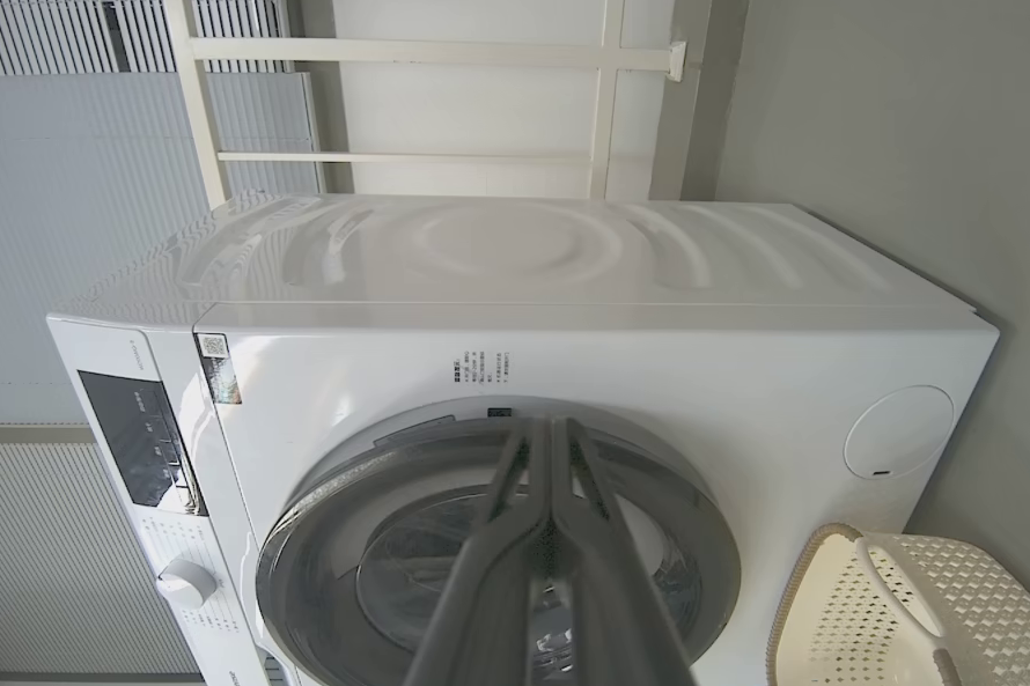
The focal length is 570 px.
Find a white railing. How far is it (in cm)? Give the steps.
Location: (608, 59)
Edge pixels: (177, 66), (684, 54)
Size in the image = √((684 - 177)² + (66 - 54)²) = 507 px
Physical size ≈ 93.0 cm
Distance = focal length · physical size / size in the image = 570 · 93.0 / 507 = 104.6 cm
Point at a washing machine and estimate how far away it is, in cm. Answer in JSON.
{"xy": [315, 356], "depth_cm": 44.0}
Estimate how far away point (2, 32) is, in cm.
108.0
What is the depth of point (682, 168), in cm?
114.4
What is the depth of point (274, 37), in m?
1.085
